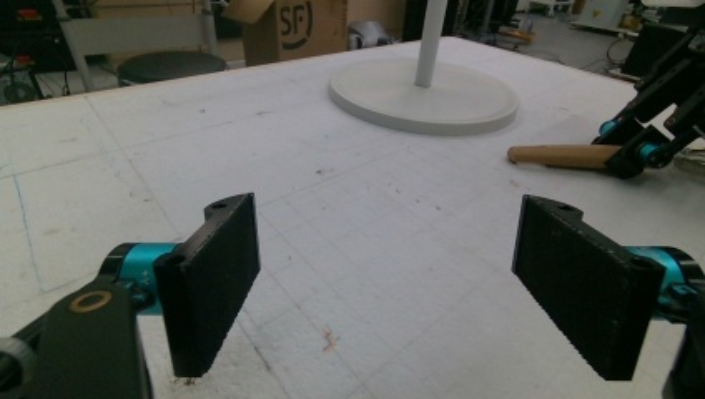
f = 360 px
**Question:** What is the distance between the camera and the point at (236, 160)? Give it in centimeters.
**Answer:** 28 centimeters

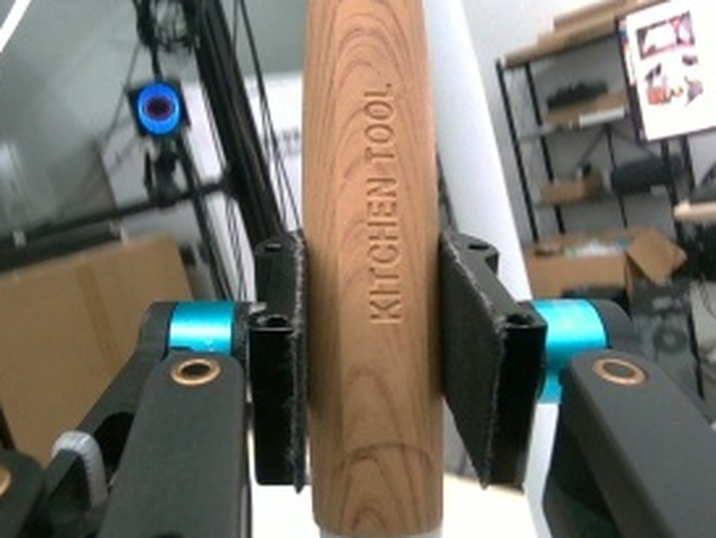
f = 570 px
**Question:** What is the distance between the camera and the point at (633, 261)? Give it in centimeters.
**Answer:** 232 centimeters

